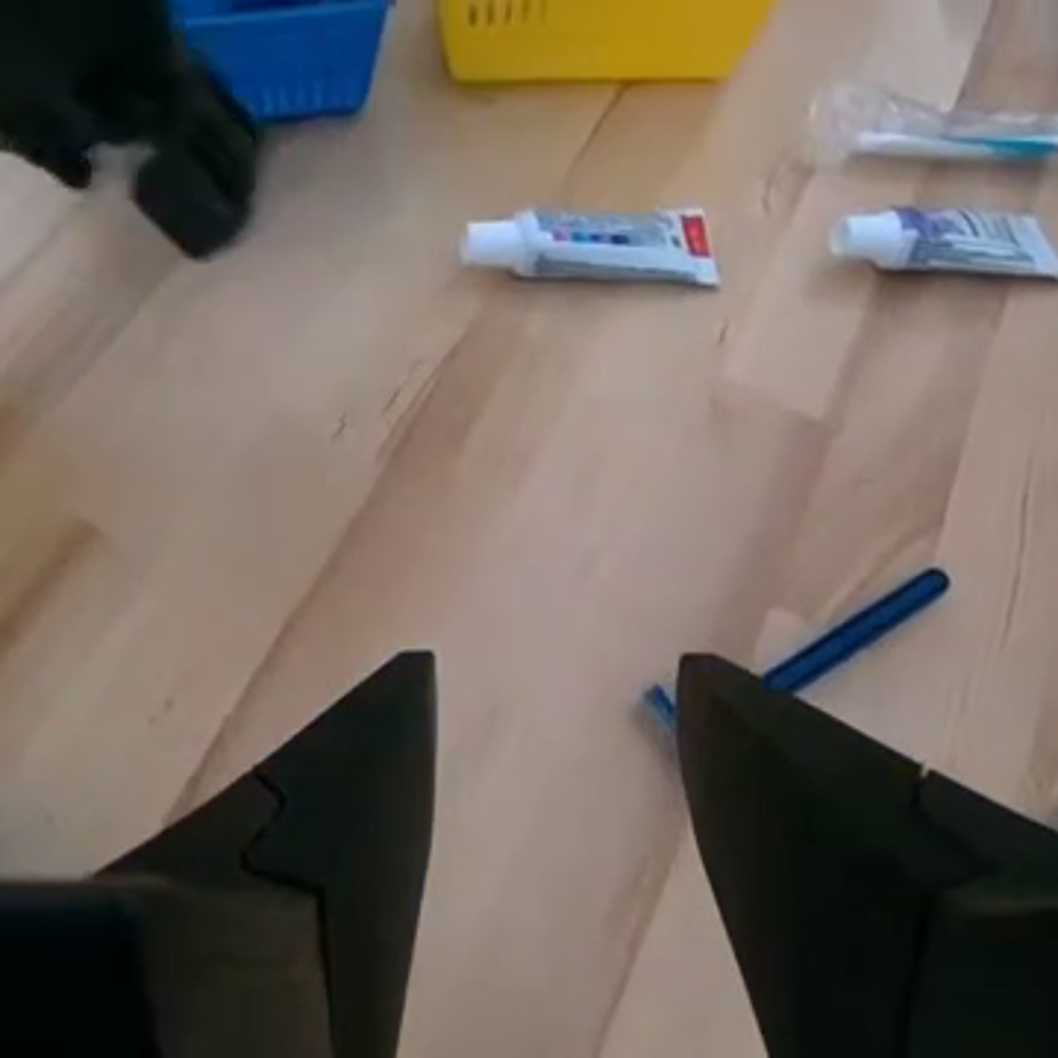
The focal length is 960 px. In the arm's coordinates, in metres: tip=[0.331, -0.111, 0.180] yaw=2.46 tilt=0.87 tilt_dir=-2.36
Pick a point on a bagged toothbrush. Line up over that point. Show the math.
Bagged toothbrush: at (1027, 133)
Spot straight below the gripper: (436, 920)
Error right in the image ~ 0.252 m
Error up in the image ~ 0.320 m
Image right, in the arm's axes = (cos(yaw), sin(yaw)) = (cos(2.46), sin(2.46)) = (-0.777, 0.630)
Image up, in the arm's axes = (-sin(yaw), cos(yaw)) = (-0.630, -0.777)
Move = error right * image right + error up * image up = 0.252 * (-0.777, 0.630) + 0.320 * (-0.630, -0.777) = (-0.397, -0.090) m
New position = tip + move = (0.331, -0.111) + (-0.397, -0.090) = (-0.066, -0.201) m
Distance to move = sqrt((-0.397)**2 + (-0.090)**2) = 0.407 m
Lined up before the move (within 0.02 m)? 0.407 >= 0.02, so no
